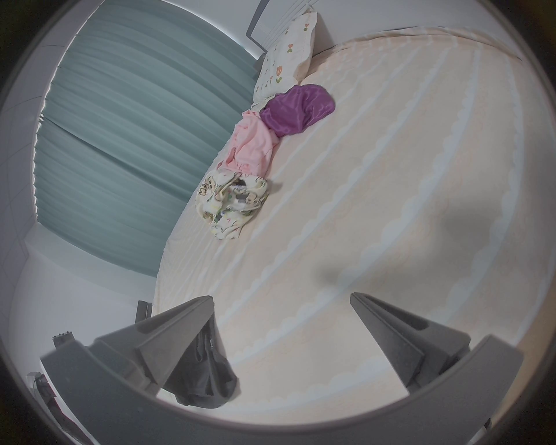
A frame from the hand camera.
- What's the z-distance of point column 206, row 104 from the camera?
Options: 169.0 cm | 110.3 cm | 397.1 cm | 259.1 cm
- 110.3 cm
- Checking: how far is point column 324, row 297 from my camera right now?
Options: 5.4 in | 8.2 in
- 5.4 in
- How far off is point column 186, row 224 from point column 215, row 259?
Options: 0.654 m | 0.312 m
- 0.654 m
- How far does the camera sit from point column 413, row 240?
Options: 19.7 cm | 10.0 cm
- 10.0 cm
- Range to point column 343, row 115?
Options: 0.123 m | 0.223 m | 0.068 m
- 0.223 m
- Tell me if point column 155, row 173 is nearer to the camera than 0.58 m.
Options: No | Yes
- No
